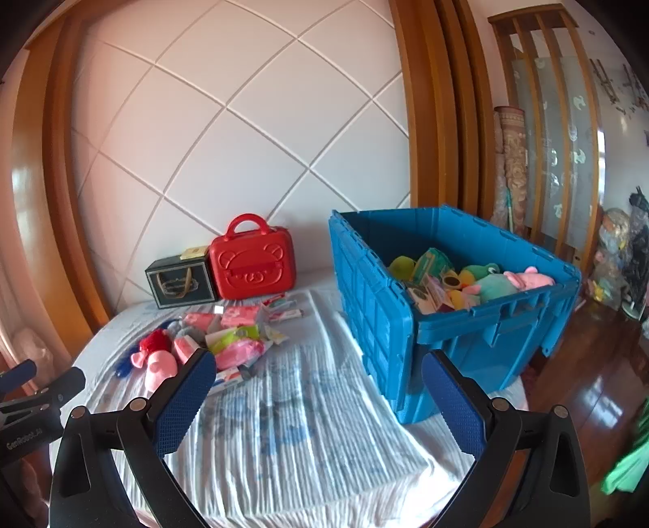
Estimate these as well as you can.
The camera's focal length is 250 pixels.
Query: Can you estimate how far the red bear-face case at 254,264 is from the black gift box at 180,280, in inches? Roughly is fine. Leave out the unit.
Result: 12
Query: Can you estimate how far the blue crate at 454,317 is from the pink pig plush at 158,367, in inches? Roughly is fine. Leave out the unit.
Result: 25
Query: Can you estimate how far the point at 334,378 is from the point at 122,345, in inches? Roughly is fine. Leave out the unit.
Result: 29
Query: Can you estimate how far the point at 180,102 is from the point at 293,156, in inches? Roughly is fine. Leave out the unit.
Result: 21
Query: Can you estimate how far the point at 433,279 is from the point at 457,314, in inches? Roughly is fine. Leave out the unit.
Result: 7
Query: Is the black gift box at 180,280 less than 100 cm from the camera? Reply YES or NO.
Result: YES.
